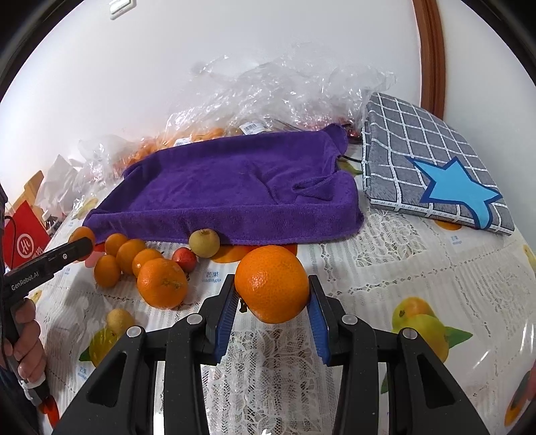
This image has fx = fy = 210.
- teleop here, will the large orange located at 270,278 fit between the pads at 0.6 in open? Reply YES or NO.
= NO.
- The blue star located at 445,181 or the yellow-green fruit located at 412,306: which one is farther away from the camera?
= blue star
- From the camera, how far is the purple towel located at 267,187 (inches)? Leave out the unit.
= 9.4
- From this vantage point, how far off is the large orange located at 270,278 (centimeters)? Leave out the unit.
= 9.4
